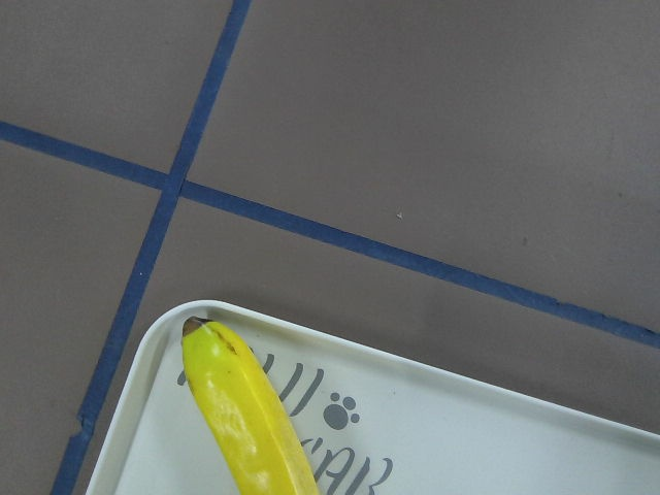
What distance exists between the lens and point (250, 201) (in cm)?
27.2

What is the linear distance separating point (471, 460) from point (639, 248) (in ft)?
0.546

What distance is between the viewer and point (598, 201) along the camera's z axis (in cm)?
29.7

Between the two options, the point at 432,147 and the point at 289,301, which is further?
the point at 432,147

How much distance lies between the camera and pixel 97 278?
257 mm

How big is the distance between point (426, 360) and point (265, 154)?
5.88 inches

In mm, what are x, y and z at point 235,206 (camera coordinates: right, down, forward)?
(-53, -25, 270)

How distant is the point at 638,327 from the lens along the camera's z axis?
290mm

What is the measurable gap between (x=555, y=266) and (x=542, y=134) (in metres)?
0.082

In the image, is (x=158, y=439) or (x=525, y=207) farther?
(x=525, y=207)

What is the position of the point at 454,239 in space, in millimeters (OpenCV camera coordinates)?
(73, -6, 283)

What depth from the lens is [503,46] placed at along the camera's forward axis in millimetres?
302

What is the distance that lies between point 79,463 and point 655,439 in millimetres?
317

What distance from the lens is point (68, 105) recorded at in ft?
0.874

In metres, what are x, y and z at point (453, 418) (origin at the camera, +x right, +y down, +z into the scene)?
(0.069, 0.094, 0.269)

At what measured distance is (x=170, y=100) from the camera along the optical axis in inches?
10.76

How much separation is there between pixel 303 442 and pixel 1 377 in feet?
0.524

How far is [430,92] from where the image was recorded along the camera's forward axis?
29.3cm

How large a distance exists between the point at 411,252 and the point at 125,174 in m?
0.167

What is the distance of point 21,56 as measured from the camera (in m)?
0.267
